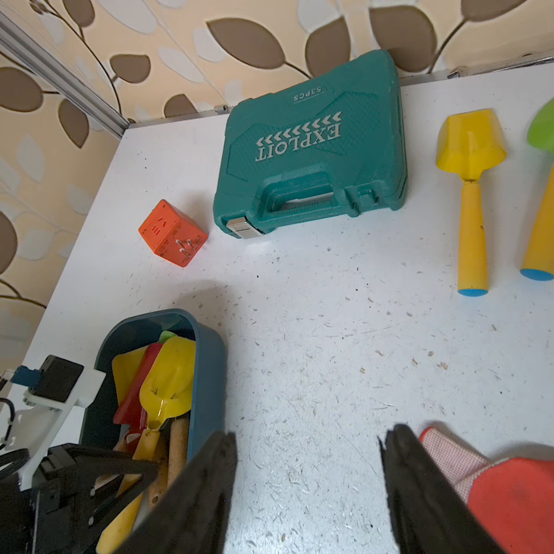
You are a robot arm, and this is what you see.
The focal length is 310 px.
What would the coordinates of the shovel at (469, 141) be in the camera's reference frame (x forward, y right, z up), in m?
[0.324, 0.174, 0.126]
